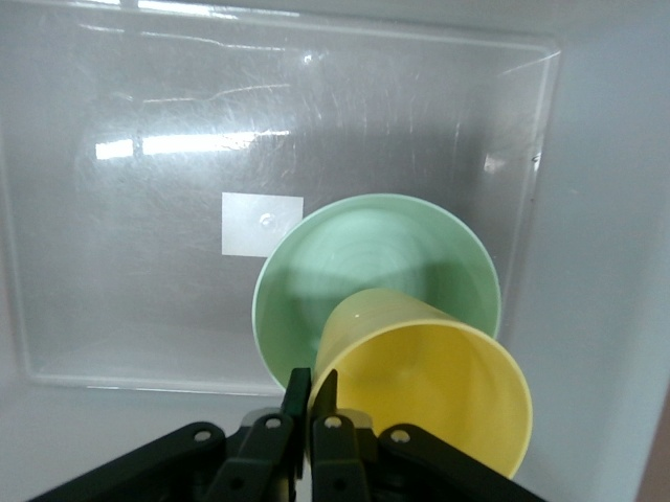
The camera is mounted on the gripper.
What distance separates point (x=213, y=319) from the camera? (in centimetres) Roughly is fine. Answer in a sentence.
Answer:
The range from the camera to point (x=213, y=319) is 24 centimetres.
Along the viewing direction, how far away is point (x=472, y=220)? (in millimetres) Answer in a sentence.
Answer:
From the viewpoint of this photo, point (x=472, y=220) is 234 millimetres away.
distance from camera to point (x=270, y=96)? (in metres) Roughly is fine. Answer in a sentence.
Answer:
The distance from the camera to point (x=270, y=96) is 0.21 metres.
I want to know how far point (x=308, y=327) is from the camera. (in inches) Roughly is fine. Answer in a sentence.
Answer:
The camera is separated from point (x=308, y=327) by 9 inches.
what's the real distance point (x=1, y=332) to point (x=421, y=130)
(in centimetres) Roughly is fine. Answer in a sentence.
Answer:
The direct distance between point (x=1, y=332) and point (x=421, y=130) works out to 26 centimetres.
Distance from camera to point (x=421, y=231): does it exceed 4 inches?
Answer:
Yes
